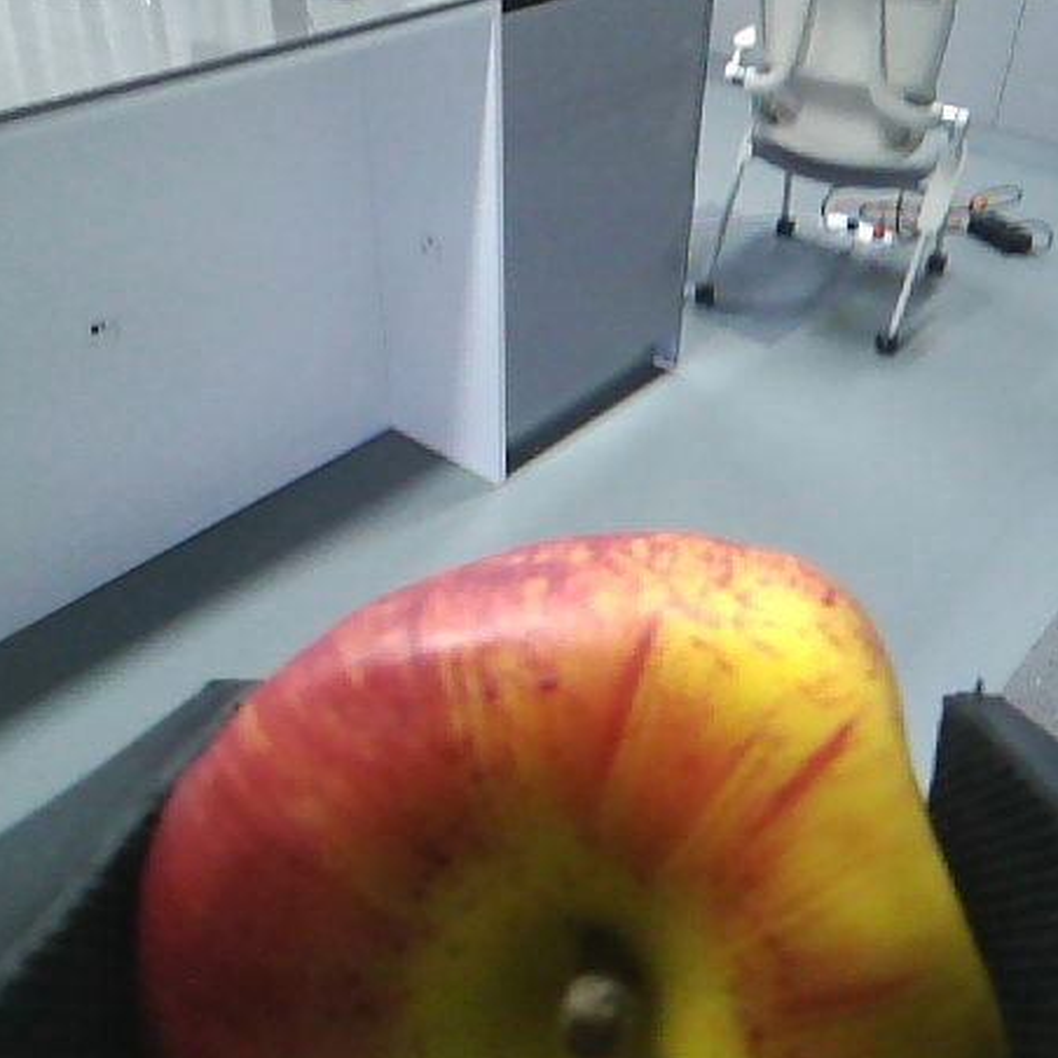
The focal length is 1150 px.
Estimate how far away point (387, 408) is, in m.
2.44
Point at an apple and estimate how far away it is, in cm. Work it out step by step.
Pixel: (574, 811)
Edges: (165, 806), (923, 806)
Size in the image = 923 - 165 = 758 px
Actual size ≈ 6.1 cm
Distance = focal length * actual size / size in the image = 1150 * 6.1 / 758 = 9.3 cm
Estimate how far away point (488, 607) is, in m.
0.10
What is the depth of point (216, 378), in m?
2.05
